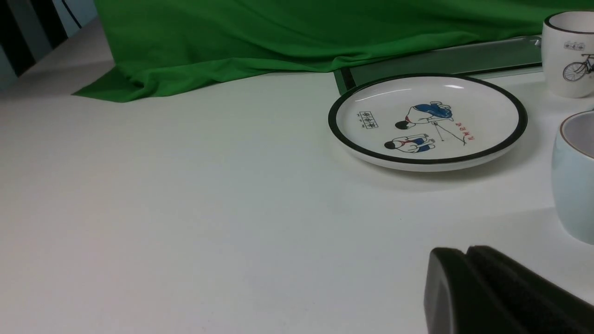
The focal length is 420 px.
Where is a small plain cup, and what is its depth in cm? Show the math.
Position in the image: (575, 176)
Edge pixels: (572, 115), (572, 235)
Apparent span = 235 - 115 = 120 px
Physical span ≈ 8.6 cm
Distance = focal length × physical span / apparent span = 420 × 8.6 / 120 = 30.1 cm
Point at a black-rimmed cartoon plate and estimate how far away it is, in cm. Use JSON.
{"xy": [427, 123], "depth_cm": 44.4}
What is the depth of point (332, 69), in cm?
61.5
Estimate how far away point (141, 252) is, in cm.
35.5
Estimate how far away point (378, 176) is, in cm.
39.5
